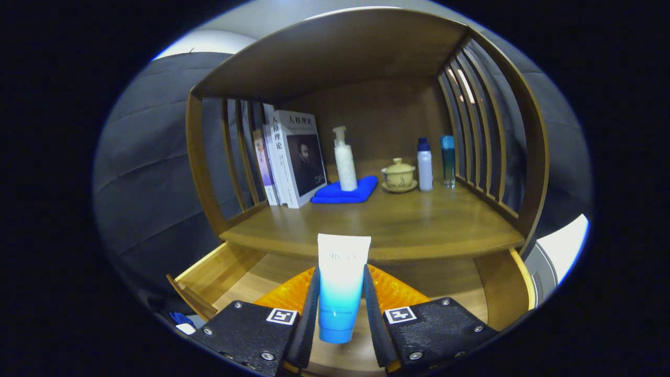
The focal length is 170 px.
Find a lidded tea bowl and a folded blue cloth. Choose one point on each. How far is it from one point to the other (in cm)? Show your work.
Lidded tea bowl: pixel (399, 175), depth ≈ 35.7 cm
Folded blue cloth: pixel (345, 196), depth ≈ 37.9 cm
Difference in the image plane ≈ 13.0 cm
Depth difference = 37.9 - 35.7 = 2.2 cm
Total distance = sqrt(difference in the image plane^2 + depth difference^2) = sqrt(13.0^2 + 2.2^2) = 13.2 cm
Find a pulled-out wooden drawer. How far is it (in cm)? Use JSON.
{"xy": [209, 272], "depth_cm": 22.9}
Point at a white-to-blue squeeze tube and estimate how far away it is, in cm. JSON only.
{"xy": [341, 278], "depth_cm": 13.0}
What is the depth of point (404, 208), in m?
0.299
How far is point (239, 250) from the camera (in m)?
0.313
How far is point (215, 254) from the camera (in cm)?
25.6
